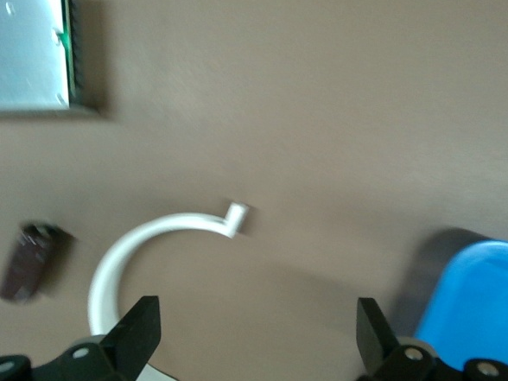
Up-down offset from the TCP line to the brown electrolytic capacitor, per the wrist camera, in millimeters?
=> up: 9
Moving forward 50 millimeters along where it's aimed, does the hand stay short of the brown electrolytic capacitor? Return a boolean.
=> true
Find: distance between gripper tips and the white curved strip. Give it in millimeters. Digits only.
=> 184
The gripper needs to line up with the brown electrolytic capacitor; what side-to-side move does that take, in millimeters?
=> left: 186
